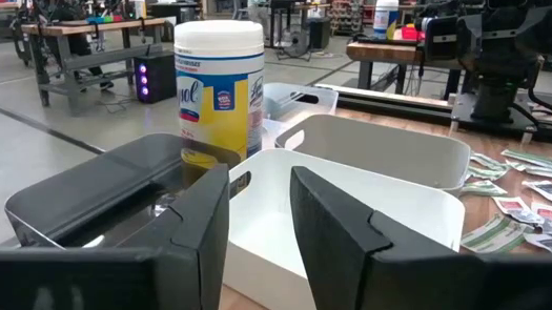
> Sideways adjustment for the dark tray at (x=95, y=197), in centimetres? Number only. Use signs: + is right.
-16.1
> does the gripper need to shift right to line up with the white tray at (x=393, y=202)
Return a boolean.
True
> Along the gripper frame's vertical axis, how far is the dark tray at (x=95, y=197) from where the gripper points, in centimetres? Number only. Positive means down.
14.1
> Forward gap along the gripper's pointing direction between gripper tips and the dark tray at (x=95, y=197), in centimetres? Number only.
22.4
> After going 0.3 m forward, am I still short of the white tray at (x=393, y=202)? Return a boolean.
False
